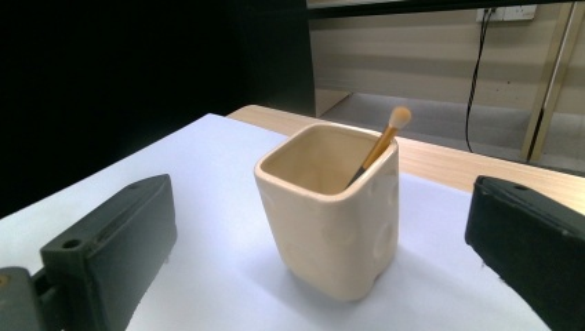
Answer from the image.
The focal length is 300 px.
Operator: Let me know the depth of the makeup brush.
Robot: 193 millimeters
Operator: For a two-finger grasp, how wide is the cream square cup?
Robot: 98 millimeters
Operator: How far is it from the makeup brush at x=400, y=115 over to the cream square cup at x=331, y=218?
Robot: 81 millimeters
